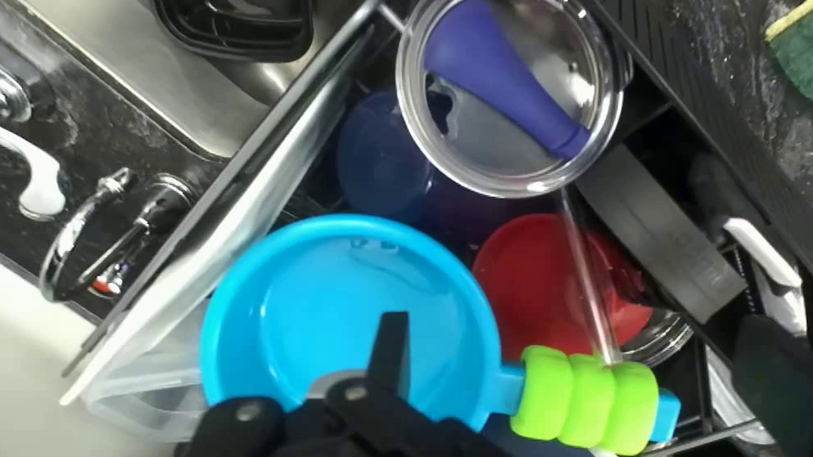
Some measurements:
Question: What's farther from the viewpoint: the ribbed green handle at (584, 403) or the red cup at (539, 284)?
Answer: red cup

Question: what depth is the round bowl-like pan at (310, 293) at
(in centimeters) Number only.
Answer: 27.1

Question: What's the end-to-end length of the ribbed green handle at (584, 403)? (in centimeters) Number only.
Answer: 5.3

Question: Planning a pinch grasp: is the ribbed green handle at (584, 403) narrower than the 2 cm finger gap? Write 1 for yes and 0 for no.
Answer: 0

